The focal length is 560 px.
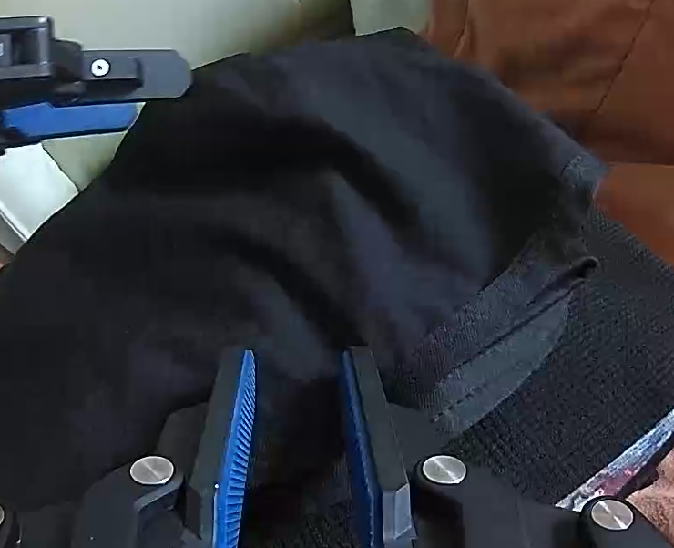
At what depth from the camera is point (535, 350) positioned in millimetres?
157

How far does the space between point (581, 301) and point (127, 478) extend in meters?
0.149

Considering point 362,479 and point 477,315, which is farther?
point 477,315

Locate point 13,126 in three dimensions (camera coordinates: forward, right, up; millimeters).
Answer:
(159, -106, 47)

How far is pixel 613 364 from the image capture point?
0.158 m

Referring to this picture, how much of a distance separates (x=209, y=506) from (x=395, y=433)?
34 millimetres

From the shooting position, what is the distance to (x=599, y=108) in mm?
291

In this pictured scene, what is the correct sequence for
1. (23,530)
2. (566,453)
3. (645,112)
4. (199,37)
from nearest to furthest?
1. (23,530)
2. (566,453)
3. (645,112)
4. (199,37)

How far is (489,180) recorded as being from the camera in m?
0.168

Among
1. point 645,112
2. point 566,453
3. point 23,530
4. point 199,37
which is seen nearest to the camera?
point 23,530

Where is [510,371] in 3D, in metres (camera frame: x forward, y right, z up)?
(0.154, 0.049, -0.028)

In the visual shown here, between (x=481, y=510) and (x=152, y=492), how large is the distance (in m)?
0.046

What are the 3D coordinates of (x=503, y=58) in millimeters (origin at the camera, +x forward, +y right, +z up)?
(331, 107, 134)

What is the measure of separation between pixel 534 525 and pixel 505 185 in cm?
11.4

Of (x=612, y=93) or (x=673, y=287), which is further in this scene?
(x=612, y=93)

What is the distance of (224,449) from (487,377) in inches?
3.40

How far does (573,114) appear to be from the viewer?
306mm

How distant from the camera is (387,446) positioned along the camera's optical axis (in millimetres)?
87

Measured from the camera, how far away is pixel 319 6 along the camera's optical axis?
1.496ft

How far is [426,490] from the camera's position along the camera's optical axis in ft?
0.255

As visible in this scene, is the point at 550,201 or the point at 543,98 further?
the point at 543,98

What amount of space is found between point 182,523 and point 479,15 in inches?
13.82

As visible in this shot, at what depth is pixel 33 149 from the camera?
423 mm
